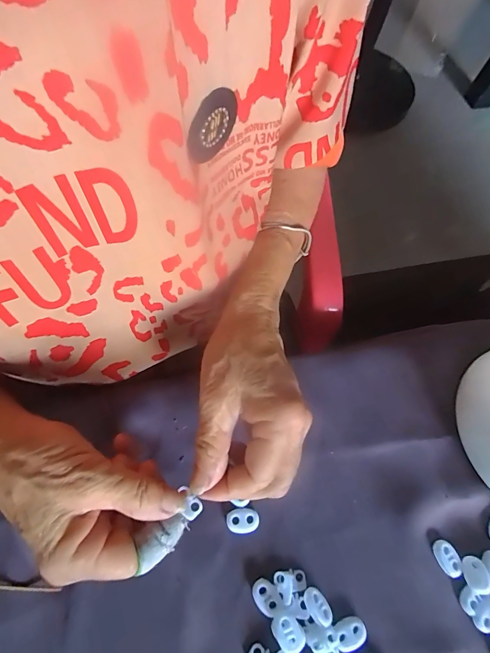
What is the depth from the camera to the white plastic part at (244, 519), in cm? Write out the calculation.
Edges: (226, 521), (259, 521)
Physical span across the line of sight ≈ 2.4 cm
Span in the image = 259 - 226 = 33 px
Focal length ≈ 360 px
Distance = focal length · physical span / span in the image = 360 · 2.4 / 33 = 26.2 cm
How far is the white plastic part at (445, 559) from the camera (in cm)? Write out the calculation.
Edges: (437, 540), (458, 577)
Physical span across the line of sight ≈ 3.0 cm
Span in the image = √((458 - 437)² + (577 - 540)²) = 43 px
Distance = focal length · physical span / span in the image = 360 · 3.0 / 43 = 25.1 cm
